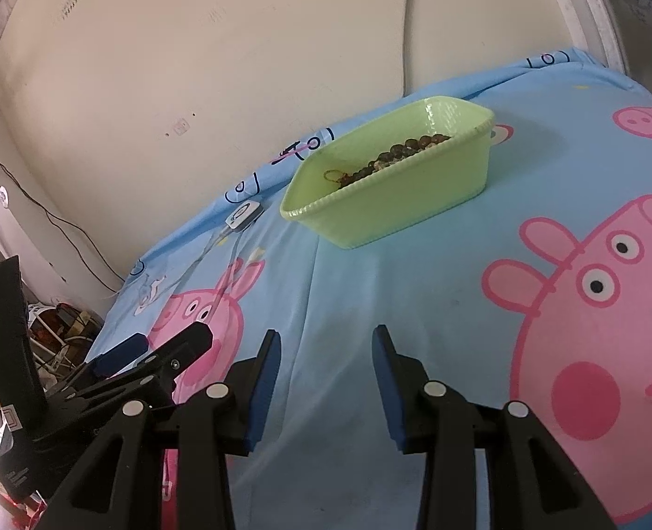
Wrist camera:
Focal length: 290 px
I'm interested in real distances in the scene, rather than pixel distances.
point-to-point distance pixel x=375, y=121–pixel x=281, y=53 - 227 mm
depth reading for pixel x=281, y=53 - 366 mm
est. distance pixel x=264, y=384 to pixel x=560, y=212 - 183 mm
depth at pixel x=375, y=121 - 293 mm
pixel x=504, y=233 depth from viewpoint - 148 mm
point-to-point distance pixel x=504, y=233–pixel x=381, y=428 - 128 mm
